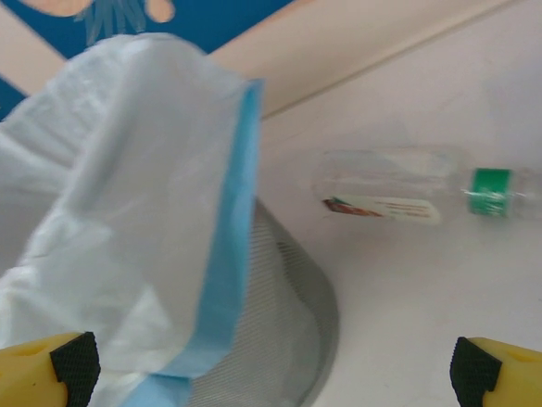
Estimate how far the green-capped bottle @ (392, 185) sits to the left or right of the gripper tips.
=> Probably 4.3 inches to the right.
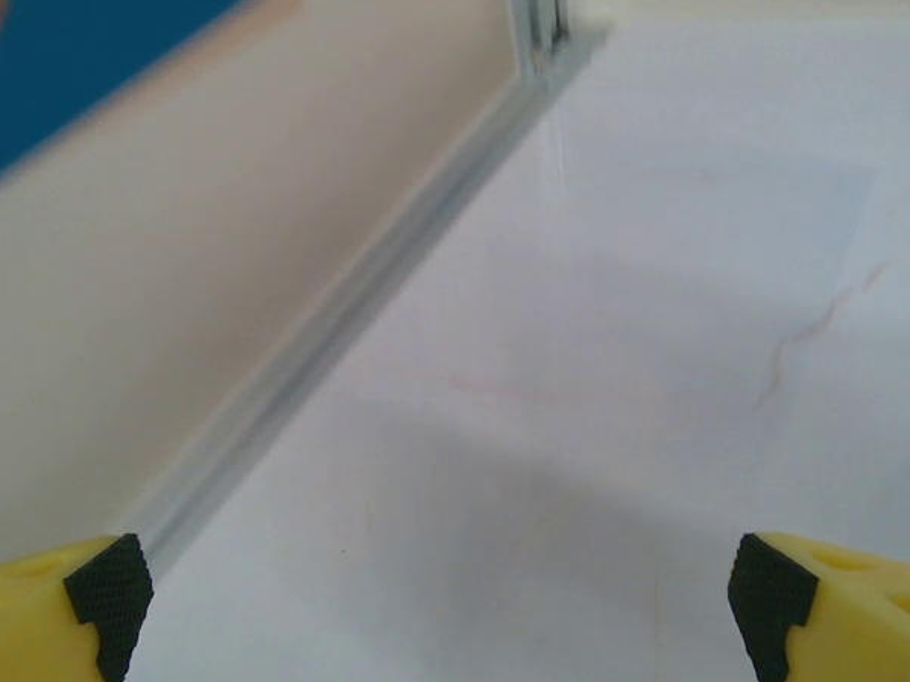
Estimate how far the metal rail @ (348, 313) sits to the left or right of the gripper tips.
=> Probably 1.8 inches to the left.
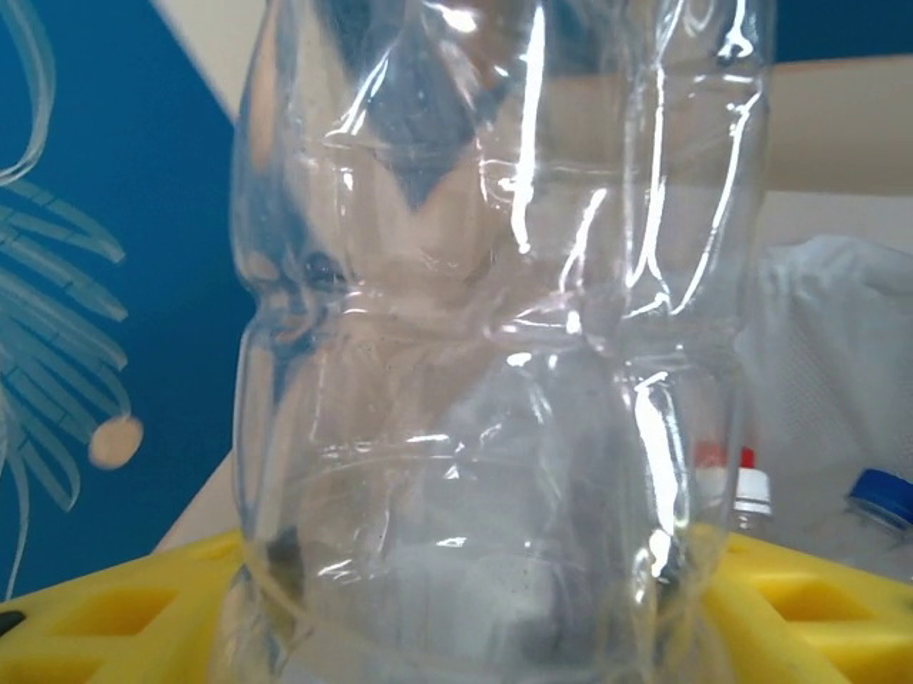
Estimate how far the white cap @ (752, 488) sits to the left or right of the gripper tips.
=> Probably 4.8 inches to the right.
